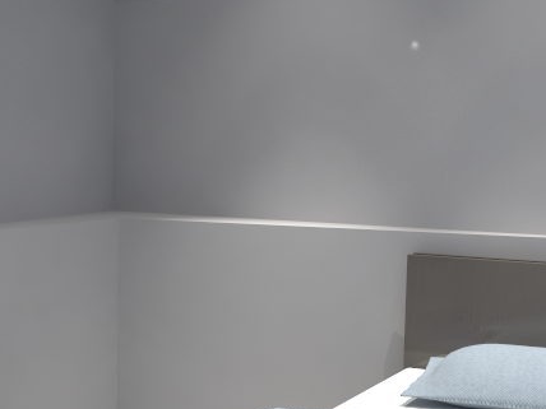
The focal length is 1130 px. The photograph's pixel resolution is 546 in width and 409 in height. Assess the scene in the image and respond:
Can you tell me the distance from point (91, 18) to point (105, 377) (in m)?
1.49

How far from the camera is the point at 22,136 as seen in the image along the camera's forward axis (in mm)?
4403

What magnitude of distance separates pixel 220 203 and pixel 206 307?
18.4 inches

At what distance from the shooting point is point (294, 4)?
4.51 m

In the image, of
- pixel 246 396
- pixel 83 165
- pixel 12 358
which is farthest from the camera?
pixel 83 165

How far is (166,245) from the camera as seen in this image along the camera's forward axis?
4.55 m

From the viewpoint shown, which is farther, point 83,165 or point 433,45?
point 83,165

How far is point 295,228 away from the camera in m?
4.35

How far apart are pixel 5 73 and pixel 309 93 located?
3.86ft

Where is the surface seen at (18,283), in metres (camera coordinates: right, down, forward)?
(-0.92, 0.28, 4.13)

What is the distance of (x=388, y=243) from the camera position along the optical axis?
4225 mm

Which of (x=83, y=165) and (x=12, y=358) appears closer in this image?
(x=12, y=358)

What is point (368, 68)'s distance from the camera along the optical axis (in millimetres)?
4378

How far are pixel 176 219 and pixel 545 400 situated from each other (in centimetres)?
177

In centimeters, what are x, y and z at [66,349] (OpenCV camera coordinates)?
(-79, 55, 438)

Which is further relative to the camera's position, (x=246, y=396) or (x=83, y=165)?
(x=83, y=165)

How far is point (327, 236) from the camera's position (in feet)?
14.1

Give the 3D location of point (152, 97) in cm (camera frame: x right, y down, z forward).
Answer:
(-51, -46, 484)

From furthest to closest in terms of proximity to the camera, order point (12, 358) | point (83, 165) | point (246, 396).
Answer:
1. point (83, 165)
2. point (246, 396)
3. point (12, 358)

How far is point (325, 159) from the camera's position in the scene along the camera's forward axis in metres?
4.48

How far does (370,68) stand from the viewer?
4.37 m

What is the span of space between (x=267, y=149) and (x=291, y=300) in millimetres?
639

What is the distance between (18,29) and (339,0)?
4.10 feet
